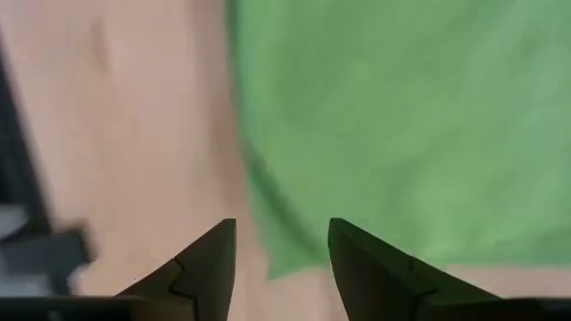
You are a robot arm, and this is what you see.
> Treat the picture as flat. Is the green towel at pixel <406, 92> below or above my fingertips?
Above.
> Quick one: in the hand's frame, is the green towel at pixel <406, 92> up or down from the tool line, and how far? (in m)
0.039 metres up.
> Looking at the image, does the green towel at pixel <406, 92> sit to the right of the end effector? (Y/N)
Y.
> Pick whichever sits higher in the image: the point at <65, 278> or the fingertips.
The fingertips.
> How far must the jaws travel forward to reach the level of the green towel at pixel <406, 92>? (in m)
Approx. 0.067 metres.
